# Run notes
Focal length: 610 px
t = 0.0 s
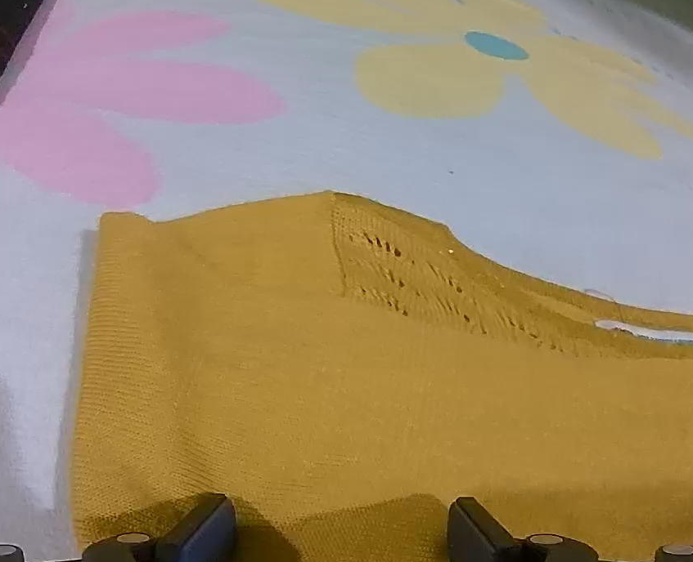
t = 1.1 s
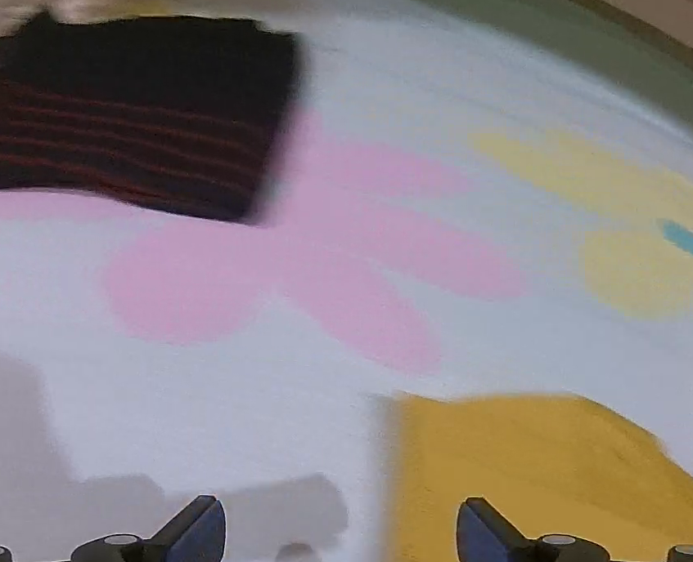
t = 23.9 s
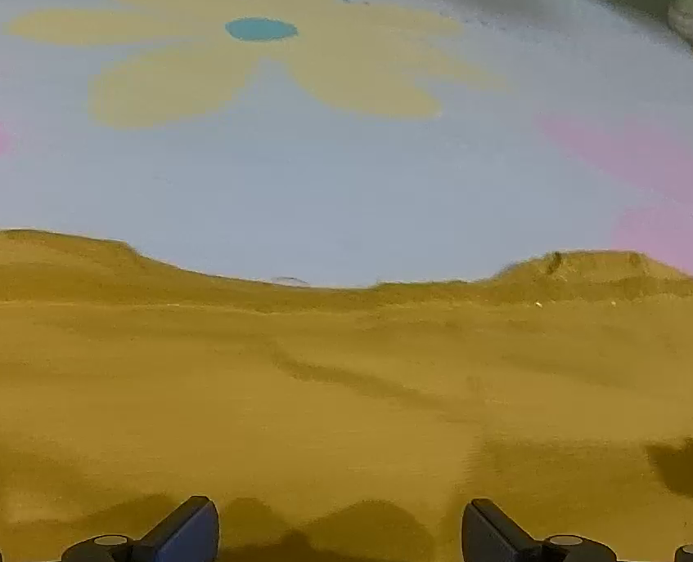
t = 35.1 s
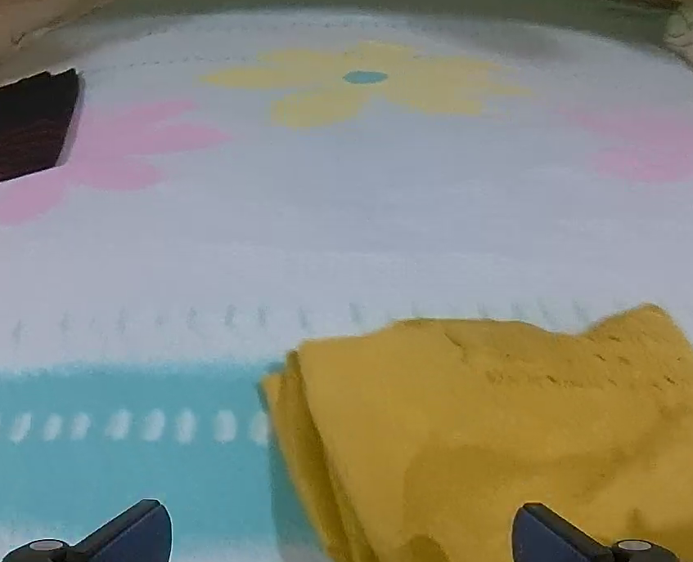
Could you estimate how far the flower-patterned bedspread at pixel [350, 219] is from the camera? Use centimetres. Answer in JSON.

{"result_cm": 41.1}

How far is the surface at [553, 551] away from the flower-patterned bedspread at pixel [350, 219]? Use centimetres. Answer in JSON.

{"result_cm": 31.9}

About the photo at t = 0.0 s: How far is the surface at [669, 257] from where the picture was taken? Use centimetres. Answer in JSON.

{"result_cm": 28.3}

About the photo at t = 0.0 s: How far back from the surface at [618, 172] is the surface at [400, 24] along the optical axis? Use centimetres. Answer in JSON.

{"result_cm": 6.7}

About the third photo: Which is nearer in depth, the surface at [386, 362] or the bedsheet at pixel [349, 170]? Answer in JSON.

{"result": "surface at [386, 362]"}

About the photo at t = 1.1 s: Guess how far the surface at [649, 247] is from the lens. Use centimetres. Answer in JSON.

{"result_cm": 39.5}

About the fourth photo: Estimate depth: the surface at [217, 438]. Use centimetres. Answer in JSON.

{"result_cm": 26.0}

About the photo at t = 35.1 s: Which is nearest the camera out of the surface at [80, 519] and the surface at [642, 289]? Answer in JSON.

{"result": "surface at [80, 519]"}

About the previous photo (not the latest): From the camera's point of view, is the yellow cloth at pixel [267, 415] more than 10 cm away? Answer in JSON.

{"result": true}

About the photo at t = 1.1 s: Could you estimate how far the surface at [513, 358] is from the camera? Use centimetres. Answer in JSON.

{"result_cm": 27.5}

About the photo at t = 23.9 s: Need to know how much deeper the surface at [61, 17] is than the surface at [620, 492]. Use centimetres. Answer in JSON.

{"result_cm": 18.2}

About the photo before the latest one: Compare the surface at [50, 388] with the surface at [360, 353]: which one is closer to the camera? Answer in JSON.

{"result": "surface at [50, 388]"}

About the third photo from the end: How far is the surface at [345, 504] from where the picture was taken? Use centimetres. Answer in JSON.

{"result_cm": 19.8}

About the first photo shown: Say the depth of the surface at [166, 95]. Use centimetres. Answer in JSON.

{"result_cm": 28.1}

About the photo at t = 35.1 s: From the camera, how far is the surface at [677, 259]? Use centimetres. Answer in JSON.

{"result_cm": 39.1}

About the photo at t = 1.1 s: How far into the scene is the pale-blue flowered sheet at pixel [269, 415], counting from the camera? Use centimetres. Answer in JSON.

{"result_cm": 21.9}

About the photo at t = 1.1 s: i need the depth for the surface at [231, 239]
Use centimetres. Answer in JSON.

{"result_cm": 29.0}

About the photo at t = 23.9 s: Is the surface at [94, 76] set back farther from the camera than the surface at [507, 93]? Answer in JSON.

{"result": false}

